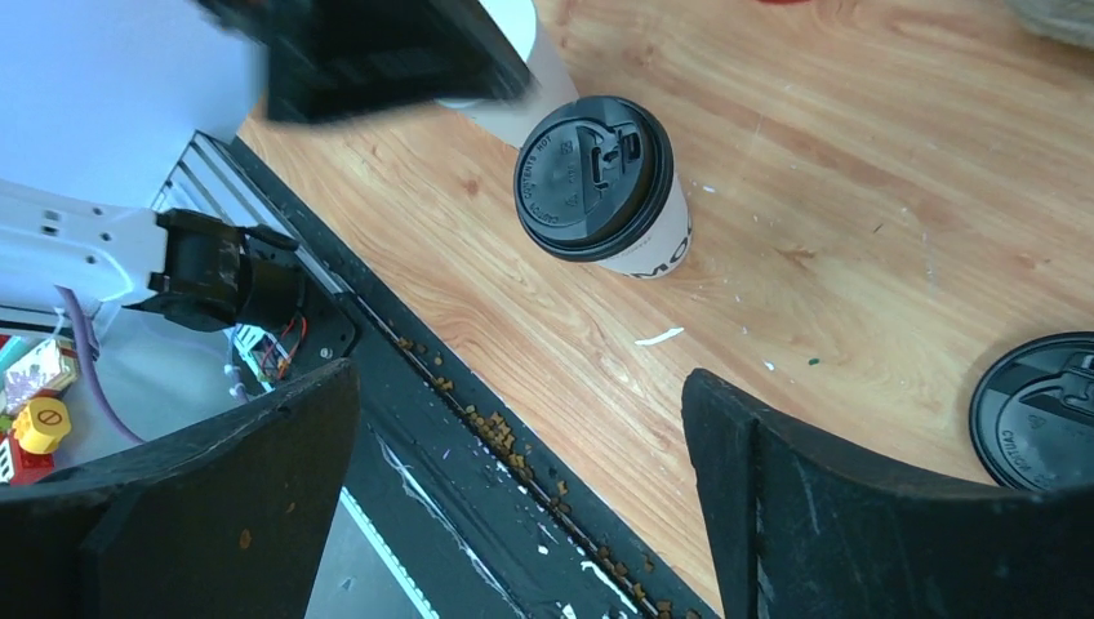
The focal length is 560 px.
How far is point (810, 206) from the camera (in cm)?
34.7
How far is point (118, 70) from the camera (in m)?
0.596
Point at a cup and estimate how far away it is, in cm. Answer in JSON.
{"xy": [601, 205], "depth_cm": 27.4}
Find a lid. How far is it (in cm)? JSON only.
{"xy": [1031, 424], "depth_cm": 27.4}
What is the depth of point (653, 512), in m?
0.355
